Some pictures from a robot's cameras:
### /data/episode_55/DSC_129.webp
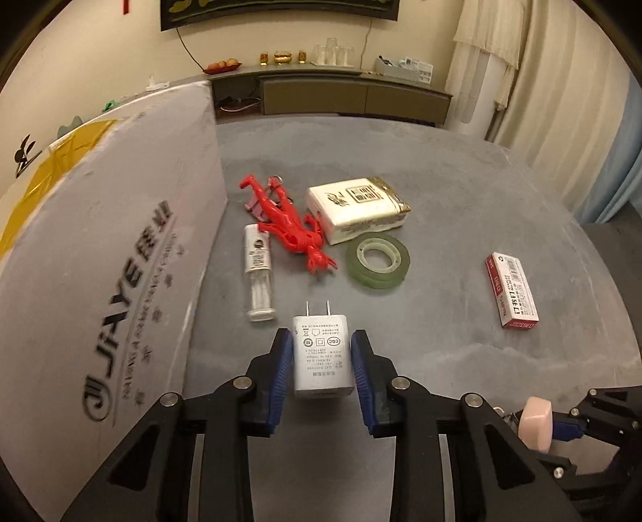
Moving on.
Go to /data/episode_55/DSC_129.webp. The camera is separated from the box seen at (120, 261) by 2.9 inches.
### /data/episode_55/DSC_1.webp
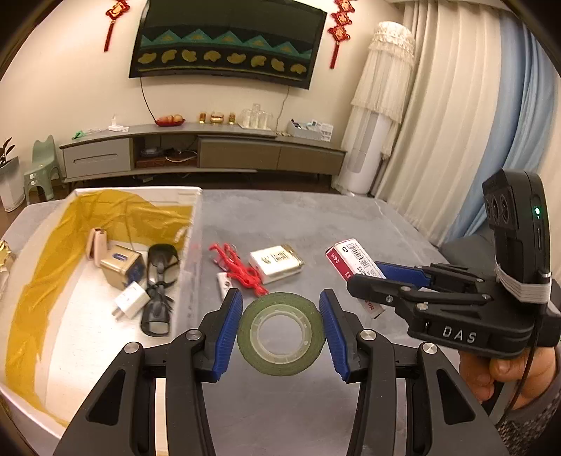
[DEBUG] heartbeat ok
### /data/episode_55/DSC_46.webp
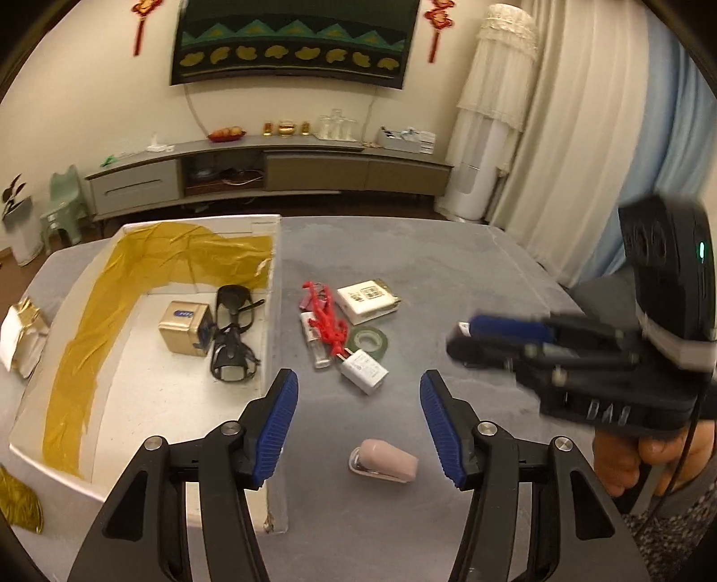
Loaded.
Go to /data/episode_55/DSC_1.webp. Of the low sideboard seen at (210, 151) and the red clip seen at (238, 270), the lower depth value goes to the red clip.
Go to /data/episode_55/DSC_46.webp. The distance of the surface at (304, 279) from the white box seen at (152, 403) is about 10.9 inches.
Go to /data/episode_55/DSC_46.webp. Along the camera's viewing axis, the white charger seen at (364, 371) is 11.2 inches out.
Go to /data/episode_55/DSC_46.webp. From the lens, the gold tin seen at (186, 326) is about 9.9 inches away.
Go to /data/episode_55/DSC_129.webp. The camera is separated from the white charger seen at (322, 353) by 4.6 inches.
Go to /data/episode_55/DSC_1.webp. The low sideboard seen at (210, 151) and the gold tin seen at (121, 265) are 50.1 inches apart.
